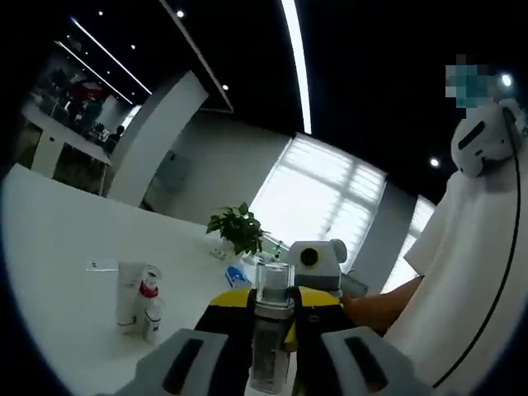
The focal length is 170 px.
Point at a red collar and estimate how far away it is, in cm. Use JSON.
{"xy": [148, 289], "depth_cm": 23.5}
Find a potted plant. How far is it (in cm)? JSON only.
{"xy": [239, 228], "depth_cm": 102.3}
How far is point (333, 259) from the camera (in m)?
0.200
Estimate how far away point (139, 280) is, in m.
0.214
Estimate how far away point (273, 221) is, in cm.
256.3
